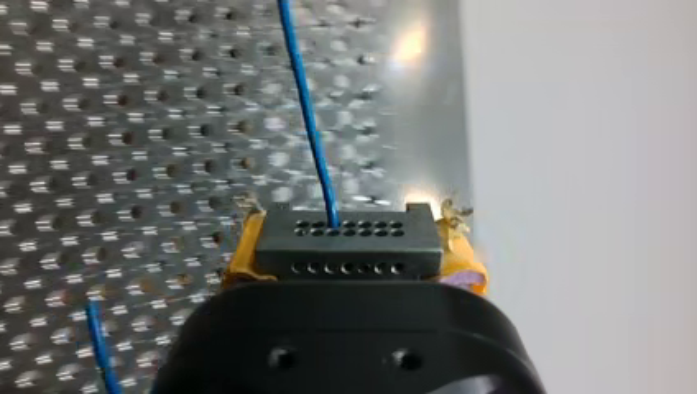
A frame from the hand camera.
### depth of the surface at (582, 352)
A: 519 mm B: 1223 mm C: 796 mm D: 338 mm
D

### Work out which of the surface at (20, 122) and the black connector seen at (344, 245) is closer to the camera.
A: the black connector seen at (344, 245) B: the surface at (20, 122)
A

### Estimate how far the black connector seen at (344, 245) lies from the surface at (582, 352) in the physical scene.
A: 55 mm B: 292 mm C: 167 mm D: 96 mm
B

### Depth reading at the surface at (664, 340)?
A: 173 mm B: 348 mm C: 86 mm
B

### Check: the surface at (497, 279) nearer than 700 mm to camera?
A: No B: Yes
B

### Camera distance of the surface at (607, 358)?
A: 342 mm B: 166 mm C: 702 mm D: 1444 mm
A

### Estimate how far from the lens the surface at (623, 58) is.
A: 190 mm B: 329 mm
B

